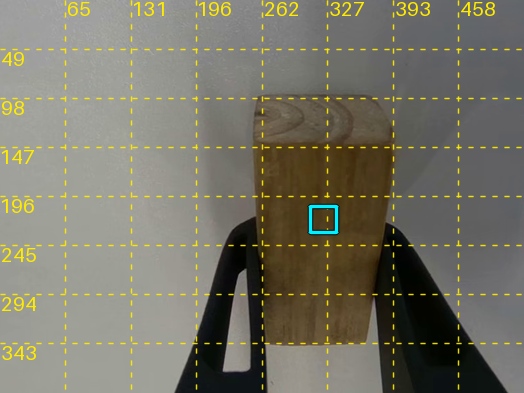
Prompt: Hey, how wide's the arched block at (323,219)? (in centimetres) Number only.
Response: 2.8

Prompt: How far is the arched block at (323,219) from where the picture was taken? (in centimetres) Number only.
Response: 9.5

